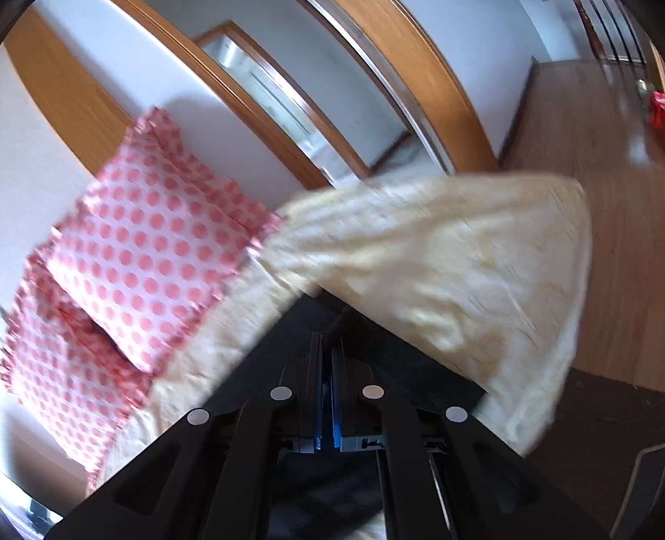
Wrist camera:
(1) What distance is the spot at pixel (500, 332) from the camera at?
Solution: 13.3 centimetres
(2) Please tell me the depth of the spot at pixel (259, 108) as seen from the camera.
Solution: 67.1 centimetres
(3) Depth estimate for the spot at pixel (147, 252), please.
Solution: 43.4 centimetres
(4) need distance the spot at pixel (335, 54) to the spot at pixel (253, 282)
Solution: 285.5 centimetres
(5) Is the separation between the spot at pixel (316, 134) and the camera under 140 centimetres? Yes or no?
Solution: no
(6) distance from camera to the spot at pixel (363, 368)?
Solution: 9.4 centimetres
